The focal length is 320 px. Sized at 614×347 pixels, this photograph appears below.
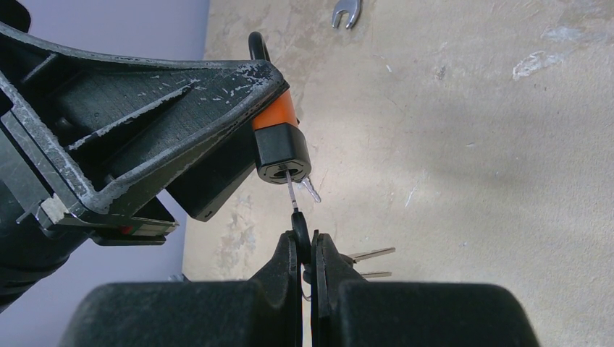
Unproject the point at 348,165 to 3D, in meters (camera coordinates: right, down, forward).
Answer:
(0.037, -0.013, 0.324)

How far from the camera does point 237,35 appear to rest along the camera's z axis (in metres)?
0.497

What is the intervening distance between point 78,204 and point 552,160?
25.2cm

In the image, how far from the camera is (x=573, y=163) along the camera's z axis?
19.2 cm

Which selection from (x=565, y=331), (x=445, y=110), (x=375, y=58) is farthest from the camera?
(x=375, y=58)

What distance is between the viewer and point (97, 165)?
0.372ft

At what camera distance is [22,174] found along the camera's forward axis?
0.109 metres

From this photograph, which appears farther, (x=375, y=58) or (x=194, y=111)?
(x=375, y=58)

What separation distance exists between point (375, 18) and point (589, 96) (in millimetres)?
191

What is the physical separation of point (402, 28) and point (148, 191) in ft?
0.854

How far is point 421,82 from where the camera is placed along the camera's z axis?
0.879ft

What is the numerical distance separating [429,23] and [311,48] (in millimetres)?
147

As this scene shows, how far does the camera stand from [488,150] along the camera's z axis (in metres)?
0.228

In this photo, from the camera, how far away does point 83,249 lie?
54.6 centimetres

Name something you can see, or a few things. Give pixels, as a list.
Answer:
- key (293,196)

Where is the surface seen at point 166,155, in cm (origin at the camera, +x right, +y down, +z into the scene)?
(-5.0, -0.8, 10.8)

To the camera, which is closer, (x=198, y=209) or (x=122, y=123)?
(x=122, y=123)

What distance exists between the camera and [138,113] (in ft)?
0.376
